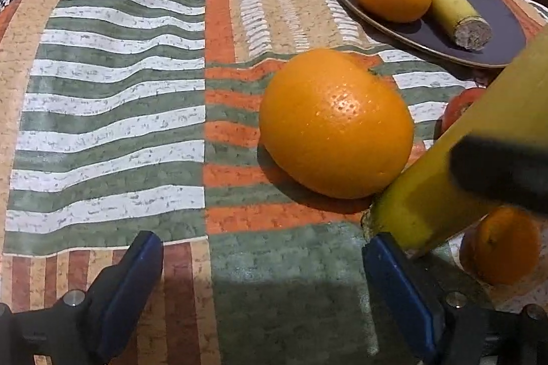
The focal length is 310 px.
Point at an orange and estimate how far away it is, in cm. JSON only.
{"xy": [335, 126], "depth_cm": 10.3}
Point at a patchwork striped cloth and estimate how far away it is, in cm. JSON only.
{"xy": [96, 117], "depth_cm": 16.0}
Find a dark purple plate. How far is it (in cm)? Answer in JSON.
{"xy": [421, 35], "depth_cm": 20.0}
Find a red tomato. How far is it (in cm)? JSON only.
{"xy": [455, 107], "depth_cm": 13.5}
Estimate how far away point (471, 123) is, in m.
0.075
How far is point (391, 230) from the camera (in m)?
0.106
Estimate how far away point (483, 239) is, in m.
0.102
